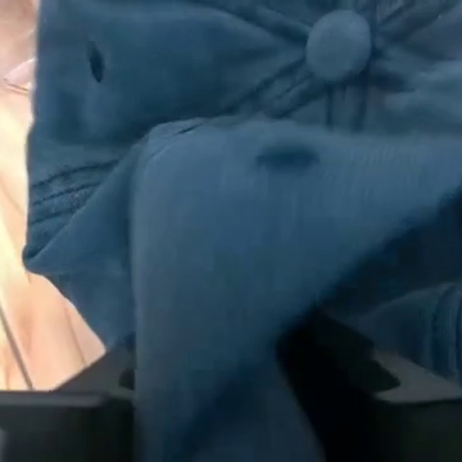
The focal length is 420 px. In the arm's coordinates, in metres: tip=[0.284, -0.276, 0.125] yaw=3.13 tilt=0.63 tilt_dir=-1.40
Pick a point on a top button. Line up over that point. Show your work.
Top button: pixel (339, 44)
Where the gripper would land: (234, 305)
Error right in the image ~ 0.028 m
Error up in the image ~ 0.061 m
Image right, in the arm's axes = (cos(yaw), sin(yaw)) = (cos(3.13), sin(3.13)) = (-1.000, 0.012)
Image up, in the arm's axes = (-sin(yaw), cos(yaw)) = (-0.012, -1.000)
Move = error right * image right + error up * image up = 0.028 * (-1.000, 0.012) + 0.061 * (-0.012, -1.000) = (-0.029, -0.061) m
New position = tip + move = (0.284, -0.276) + (-0.029, -0.061) = (0.255, -0.337) m
Length of the move = sqrt((-0.029)**2 + (-0.061)**2) = 0.068 m
Lined up before moving (within 0.02 m)? 0.068 >= 0.02, so no
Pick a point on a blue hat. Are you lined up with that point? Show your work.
Blue hat: pixel (253, 207)
Where the gripper would land: (234, 305)
Error right in the image ~ 0.005 m
Error up in the image ~ 0.013 m
Image right, in the arm's axes = (cos(yaw), sin(yaw)) = (cos(3.13), sin(3.13)) = (-1.000, 0.012)
Image up, in the arm's axes = (-sin(yaw), cos(yaw)) = (-0.012, -1.000)
Move = error right * image right + error up * image up = 0.005 * (-1.000, 0.012) + 0.013 * (-0.012, -1.000) = (-0.005, -0.013) m
New position = tip + move = (0.284, -0.276) + (-0.005, -0.013) = (0.279, -0.289) m
Length of the move = sqrt((-0.005)**2 + (-0.013)**2) = 0.014 m
Lined up (within 0.02 m)? 0.014 < 0.02, so yes
